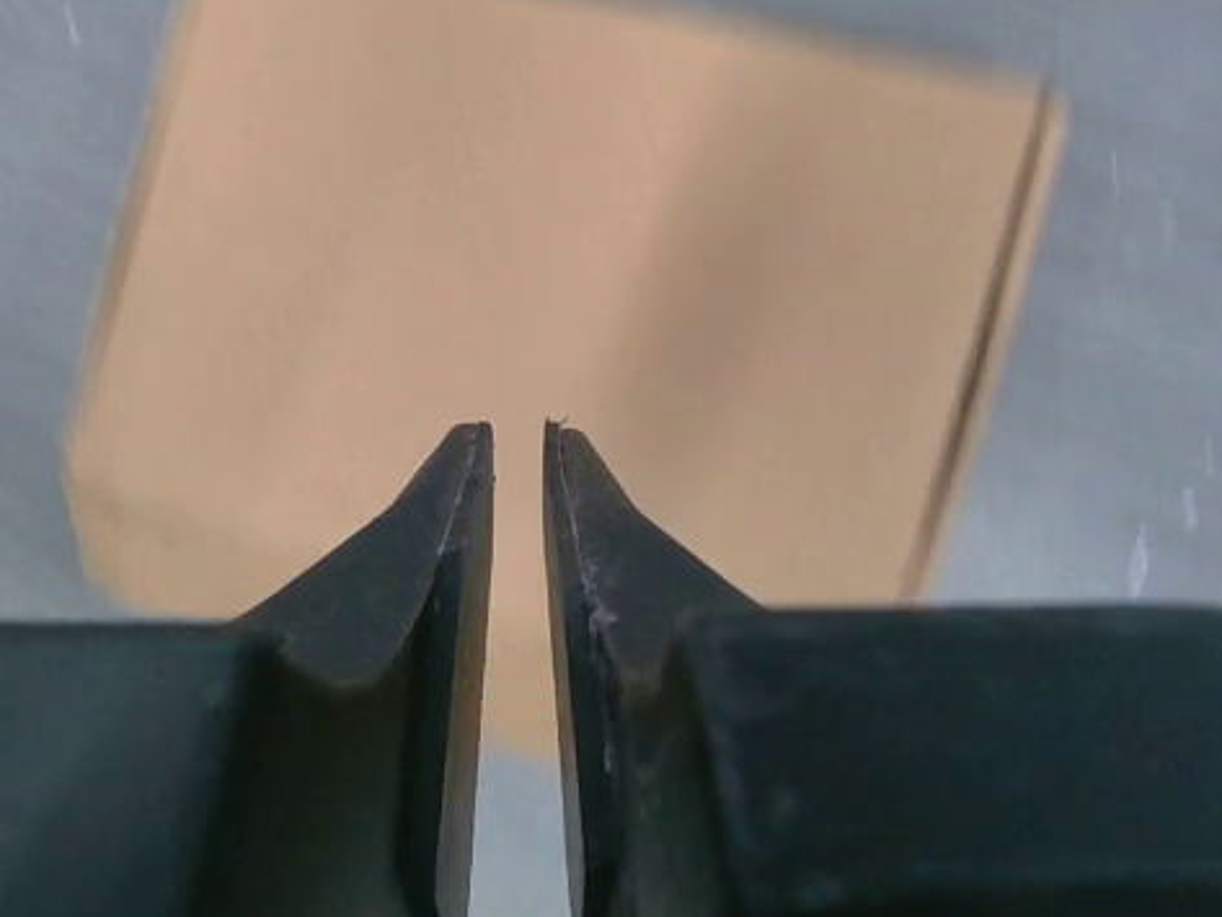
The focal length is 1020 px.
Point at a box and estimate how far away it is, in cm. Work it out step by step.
Position in the image: (437, 197)
Opposite edges: (112, 270), (970, 458)
Size in the image = sqrt((970 - 112)**2 + (458 - 270)**2) = 878 px
Physical size ~ 26.2 cm
Distance = focal length * physical size / size in the image = 1020 * 26.2 / 878 = 30.4 cm
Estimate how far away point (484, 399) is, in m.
0.298
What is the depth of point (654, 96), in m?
0.292
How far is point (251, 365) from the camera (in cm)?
31.1
